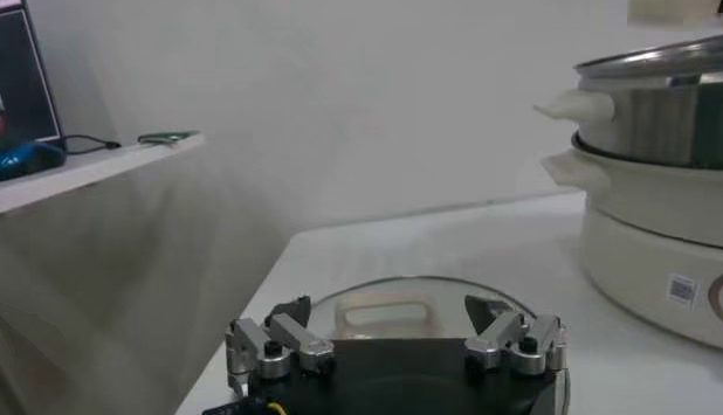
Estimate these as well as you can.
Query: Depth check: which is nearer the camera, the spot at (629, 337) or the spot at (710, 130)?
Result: Checking the spot at (629, 337) against the spot at (710, 130), the one with less depth is the spot at (710, 130).
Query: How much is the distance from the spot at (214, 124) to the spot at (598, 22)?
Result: The vector from the spot at (214, 124) to the spot at (598, 22) has a length of 647 mm.
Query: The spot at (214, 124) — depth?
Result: The camera sees the spot at (214, 124) at a depth of 694 mm.
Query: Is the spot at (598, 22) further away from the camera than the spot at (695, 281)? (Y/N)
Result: Y
